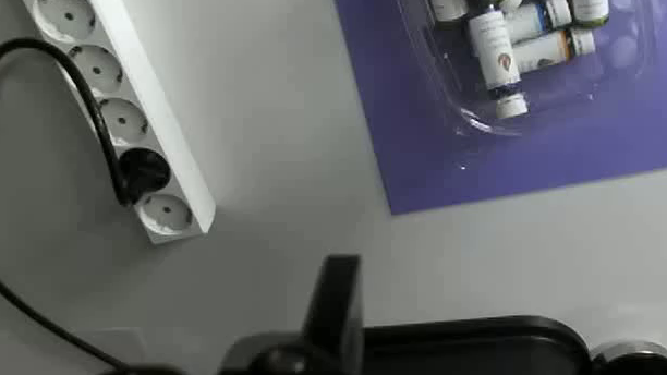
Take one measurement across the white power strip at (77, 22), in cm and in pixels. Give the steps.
True size ≈ 5.6 cm
Edge pixels: (46, 38), (121, 1)
Size in the image = √((121 − 46)² + (38 − 1)²) = 84 px
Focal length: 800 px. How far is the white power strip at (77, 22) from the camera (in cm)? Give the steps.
Depth = focal length × true size ÷ size in the image = 800 × 5.6 ÷ 84 = 53.3 cm
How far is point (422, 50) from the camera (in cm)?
59.8
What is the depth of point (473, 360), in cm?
72.1
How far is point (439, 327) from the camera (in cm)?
74.9
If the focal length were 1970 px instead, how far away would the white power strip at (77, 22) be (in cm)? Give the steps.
Depth = focal length × true size ÷ size in the image = 1970 × 5.6 ÷ 84 = 131.3 cm
